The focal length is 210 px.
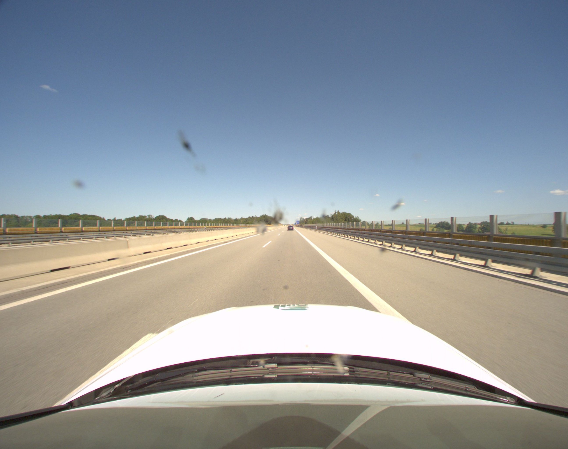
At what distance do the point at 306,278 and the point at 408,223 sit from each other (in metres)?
11.1

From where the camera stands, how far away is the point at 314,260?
9205 millimetres

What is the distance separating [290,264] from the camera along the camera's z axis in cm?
827

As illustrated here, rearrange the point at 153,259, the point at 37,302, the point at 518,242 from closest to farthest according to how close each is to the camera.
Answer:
the point at 37,302
the point at 518,242
the point at 153,259

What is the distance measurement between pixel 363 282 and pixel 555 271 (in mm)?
5600

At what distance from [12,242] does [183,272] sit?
1905cm

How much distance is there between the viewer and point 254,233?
38.1 m

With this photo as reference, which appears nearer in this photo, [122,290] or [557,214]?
[122,290]

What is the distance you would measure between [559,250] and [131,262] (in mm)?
13559

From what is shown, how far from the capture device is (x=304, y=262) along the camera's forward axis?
8625mm

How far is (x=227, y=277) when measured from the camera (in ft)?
20.9

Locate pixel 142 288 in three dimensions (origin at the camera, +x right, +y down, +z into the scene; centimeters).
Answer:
(-373, 164, 543)

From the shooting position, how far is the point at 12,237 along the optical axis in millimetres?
17005

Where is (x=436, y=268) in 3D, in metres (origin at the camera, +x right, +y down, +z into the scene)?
(4.98, 1.48, 7.12)

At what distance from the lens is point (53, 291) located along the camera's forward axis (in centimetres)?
539

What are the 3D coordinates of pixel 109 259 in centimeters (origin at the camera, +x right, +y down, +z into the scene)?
(-730, 147, 870)

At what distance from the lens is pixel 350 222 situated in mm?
28063

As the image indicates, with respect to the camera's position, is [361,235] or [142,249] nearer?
[142,249]

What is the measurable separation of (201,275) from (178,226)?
40.4 metres

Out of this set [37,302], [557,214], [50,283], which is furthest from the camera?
[557,214]

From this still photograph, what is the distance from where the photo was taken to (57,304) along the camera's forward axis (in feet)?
14.5

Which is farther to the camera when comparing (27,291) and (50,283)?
(50,283)

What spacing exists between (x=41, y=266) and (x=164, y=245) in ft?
20.4
